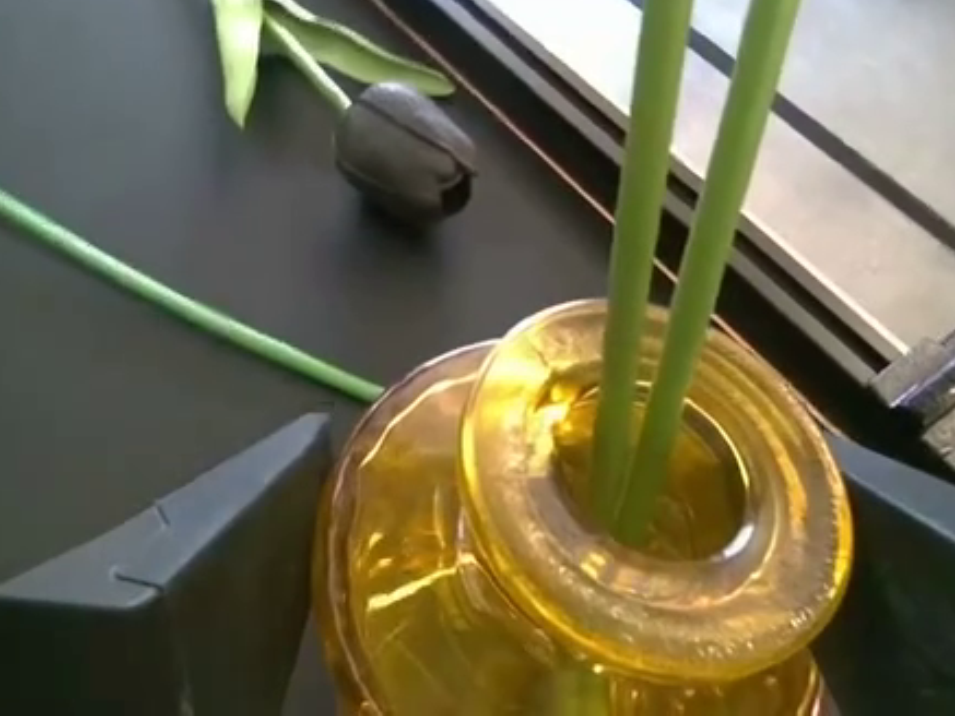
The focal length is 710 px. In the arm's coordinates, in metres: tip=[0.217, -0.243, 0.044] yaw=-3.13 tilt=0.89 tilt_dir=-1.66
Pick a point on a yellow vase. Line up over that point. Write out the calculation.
Yellow vase: at (597, 592)
Spot straight below the gripper: (556, 442)
Offset right in the image ≈ -0.004 m
Offset up in the image ≈ -0.027 m
Image right, in the arm's axes = (cos(yaw), sin(yaw)) = (cos(-3.13), sin(-3.13)) = (-1.000, -0.012)
Image up, in the arm's axes = (-sin(yaw), cos(yaw)) = (0.012, -1.000)
Move = offset right × image right + offset up × image up = -0.004 × (-1.000, -0.012) + (-0.027) × (0.012, -1.000) = (0.004, 0.027) m
New position = tip + move = (0.217, -0.243) + (0.004, 0.027) = (0.221, -0.216) m
Length of the move = √(0.004² + 0.027²) = 0.027 m
Lined up already (within 0.02 m)? 0.027 ≥ 0.02, so no
